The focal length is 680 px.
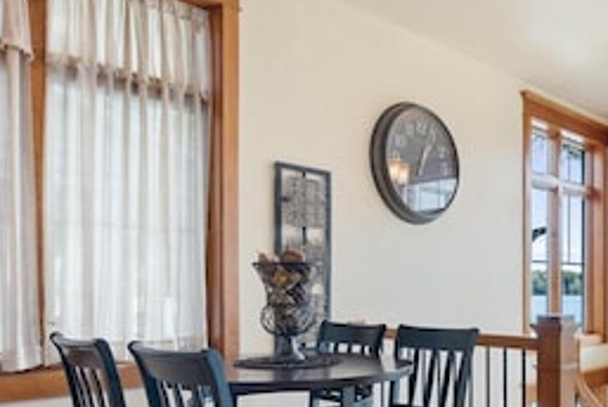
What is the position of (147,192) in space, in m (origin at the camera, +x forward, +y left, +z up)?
(3.26, 0.64, 0.02)

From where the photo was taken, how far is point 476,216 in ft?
15.7

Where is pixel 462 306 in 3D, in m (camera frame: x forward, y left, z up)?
(4.58, -1.10, -0.71)

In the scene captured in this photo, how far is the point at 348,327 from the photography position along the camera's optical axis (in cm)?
316

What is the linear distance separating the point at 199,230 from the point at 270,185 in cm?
44

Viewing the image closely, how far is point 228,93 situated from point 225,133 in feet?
0.64

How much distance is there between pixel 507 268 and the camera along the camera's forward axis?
4961mm

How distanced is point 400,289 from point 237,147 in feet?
4.52

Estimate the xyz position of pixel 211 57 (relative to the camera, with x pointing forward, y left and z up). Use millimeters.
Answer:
(3526, 389, 663)

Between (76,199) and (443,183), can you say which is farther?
(443,183)

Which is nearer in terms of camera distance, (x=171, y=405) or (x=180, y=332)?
(x=171, y=405)

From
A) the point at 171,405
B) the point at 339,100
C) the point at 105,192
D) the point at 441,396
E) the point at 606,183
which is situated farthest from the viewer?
the point at 606,183

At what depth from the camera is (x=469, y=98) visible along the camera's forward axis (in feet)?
15.7

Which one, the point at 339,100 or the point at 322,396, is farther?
the point at 339,100

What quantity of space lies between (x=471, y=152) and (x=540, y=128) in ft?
3.72

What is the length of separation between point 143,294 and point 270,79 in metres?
1.27

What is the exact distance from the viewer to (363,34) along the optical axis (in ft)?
13.6

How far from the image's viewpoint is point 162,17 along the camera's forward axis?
3.41m

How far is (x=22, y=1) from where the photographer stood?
9.95 ft

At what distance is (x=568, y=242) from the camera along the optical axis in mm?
5875

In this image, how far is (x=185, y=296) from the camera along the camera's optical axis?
331 cm

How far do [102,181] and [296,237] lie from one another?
3.17 ft

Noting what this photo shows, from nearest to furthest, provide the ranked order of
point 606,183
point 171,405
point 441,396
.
point 171,405 < point 441,396 < point 606,183
